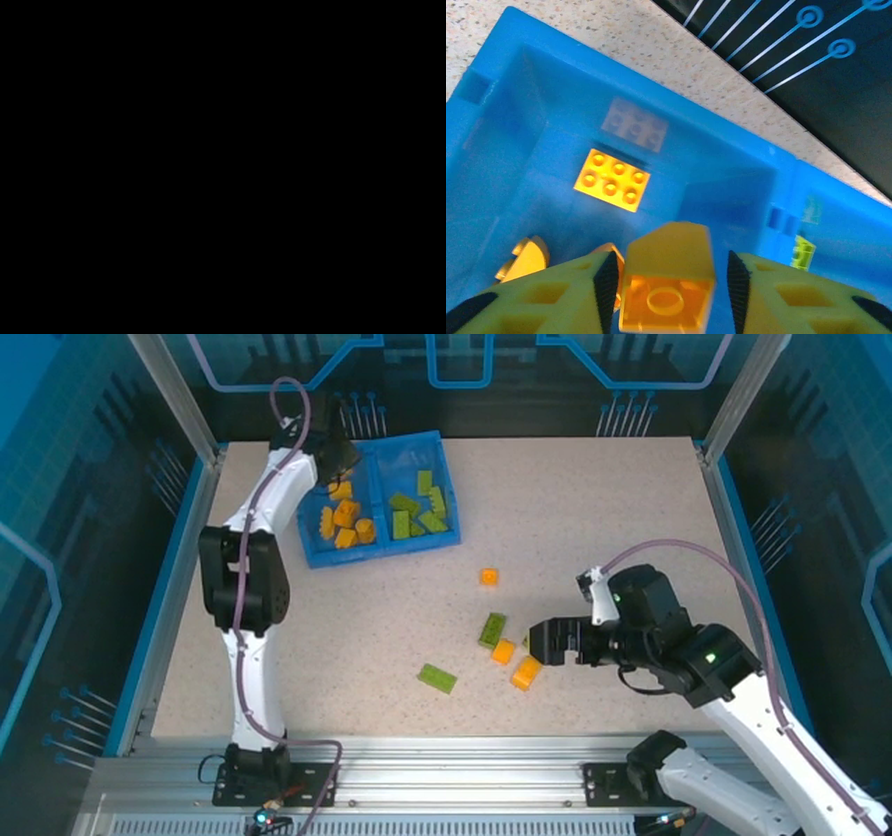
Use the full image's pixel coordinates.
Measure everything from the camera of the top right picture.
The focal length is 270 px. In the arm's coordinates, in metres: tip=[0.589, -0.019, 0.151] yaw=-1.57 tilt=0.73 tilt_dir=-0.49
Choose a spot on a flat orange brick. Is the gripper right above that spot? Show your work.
Flat orange brick: pixel (612, 180)
Where the gripper would land: (672, 266)
Offset right in the image ≈ -0.003 m
Offset up in the image ≈ 0.041 m
Image right, in the arm's axes = (cos(yaw), sin(yaw)) = (cos(-1.57), sin(-1.57)) = (0.001, -1.000)
Image up, in the arm's axes = (-sin(yaw), cos(yaw)) = (1.000, 0.001)
Move = offset right · image right + offset up · image up = -0.003 · (0.001, -1.000) + 0.041 · (1.000, 0.001) = (0.041, 0.003) m
Goal = tip + move = (0.589, -0.019) + (0.041, 0.003) = (0.630, -0.016) m
Length of the move = √(0.041² + 0.003²) = 0.041 m
Lined up (within 0.02 m)? 0.041 ≥ 0.02, so no
